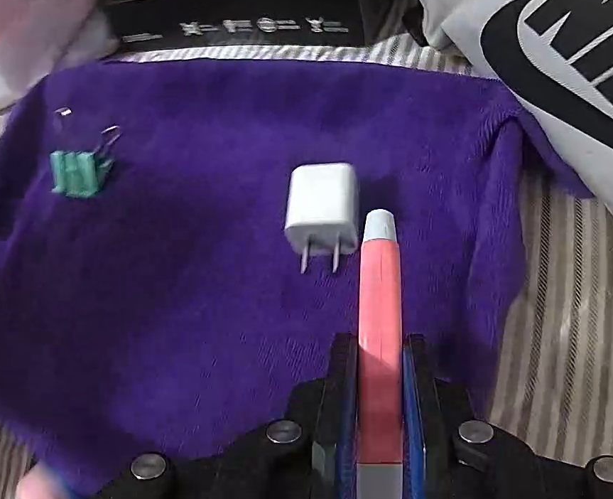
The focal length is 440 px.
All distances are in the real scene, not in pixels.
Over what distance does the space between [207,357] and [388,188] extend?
0.356 feet

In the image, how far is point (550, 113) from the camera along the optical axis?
0.470 ft

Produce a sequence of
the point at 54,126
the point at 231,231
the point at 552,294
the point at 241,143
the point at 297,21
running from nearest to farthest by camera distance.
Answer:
1. the point at 552,294
2. the point at 231,231
3. the point at 241,143
4. the point at 297,21
5. the point at 54,126

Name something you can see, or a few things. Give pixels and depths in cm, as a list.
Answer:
- green binder clip (82,172): 23.3 cm
- white charger plug (323,207): 16.7 cm

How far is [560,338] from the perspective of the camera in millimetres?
149

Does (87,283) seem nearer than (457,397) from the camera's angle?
No

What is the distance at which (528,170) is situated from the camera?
0.609 ft

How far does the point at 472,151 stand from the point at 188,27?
22.4cm

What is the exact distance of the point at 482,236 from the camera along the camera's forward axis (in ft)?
0.480

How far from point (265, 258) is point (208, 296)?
0.031 meters

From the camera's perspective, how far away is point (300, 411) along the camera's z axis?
8.8 centimetres

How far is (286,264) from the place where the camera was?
0.188 metres

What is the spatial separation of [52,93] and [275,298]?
242 millimetres

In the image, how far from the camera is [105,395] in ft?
0.591

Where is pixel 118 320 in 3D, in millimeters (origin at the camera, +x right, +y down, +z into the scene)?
(-92, 34, 196)

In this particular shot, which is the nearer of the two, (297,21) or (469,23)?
(469,23)

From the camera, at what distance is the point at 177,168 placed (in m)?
0.231

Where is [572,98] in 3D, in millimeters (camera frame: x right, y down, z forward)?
(93, -54, 128)
